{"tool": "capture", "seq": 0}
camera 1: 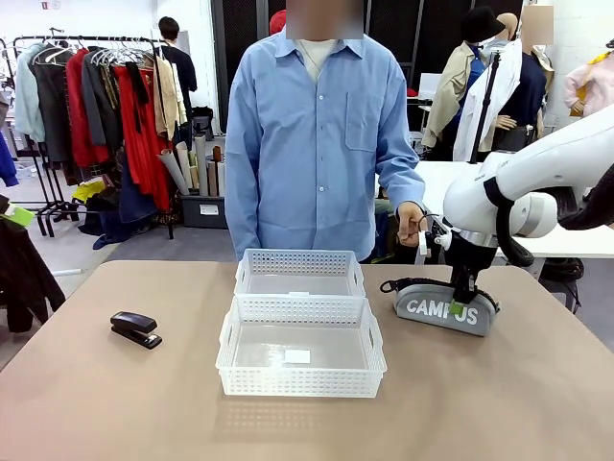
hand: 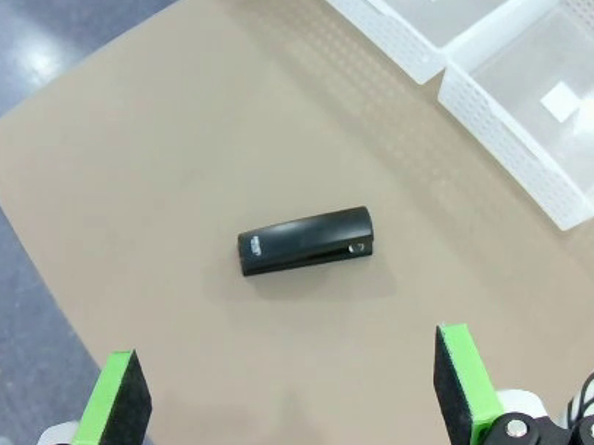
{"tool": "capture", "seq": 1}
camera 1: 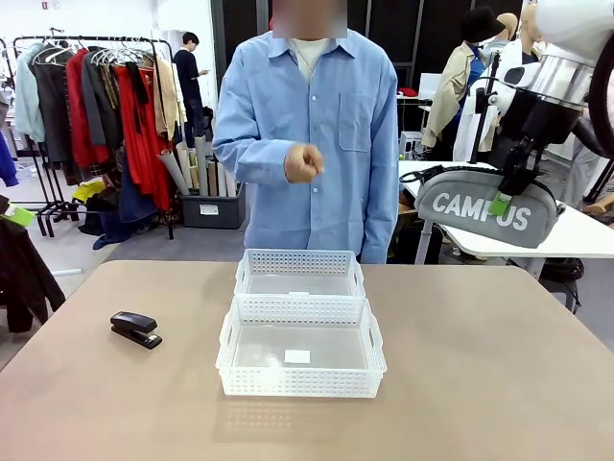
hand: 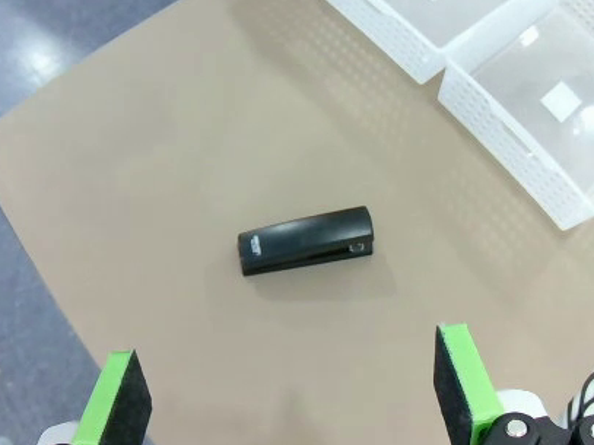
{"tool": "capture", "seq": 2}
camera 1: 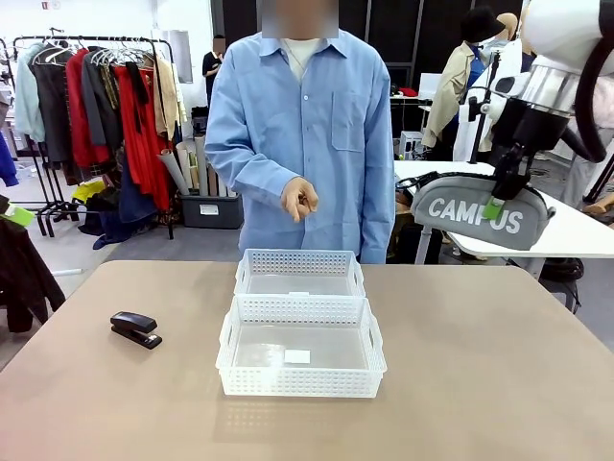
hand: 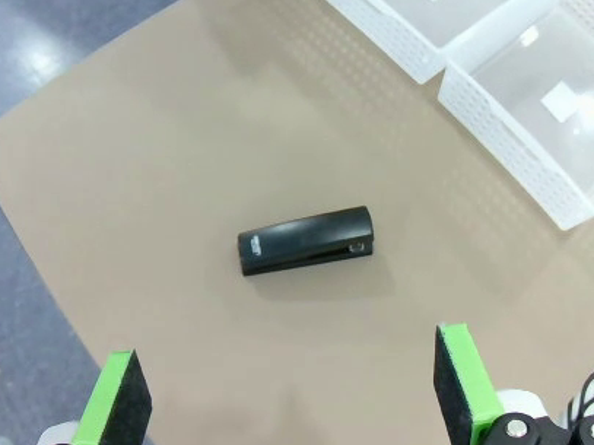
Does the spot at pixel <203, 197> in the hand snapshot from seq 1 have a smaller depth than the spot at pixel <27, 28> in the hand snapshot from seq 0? yep
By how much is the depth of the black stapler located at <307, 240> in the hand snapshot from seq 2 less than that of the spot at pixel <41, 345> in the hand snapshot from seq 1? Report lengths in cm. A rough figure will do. 86cm
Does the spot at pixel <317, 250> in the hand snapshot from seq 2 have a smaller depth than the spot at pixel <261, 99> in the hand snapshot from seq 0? yep
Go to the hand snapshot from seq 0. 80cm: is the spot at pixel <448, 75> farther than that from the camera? nope
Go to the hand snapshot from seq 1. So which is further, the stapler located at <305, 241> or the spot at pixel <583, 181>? the spot at pixel <583, 181>
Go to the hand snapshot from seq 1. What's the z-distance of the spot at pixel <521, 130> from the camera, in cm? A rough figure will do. 45cm
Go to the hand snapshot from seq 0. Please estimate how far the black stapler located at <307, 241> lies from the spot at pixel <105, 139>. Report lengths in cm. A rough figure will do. 24cm
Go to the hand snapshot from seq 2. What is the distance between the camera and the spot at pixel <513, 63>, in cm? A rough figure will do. 57cm
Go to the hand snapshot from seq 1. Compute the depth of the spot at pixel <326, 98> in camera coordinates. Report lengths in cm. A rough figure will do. 54cm
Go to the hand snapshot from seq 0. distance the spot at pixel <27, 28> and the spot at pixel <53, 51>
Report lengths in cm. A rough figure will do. 18cm
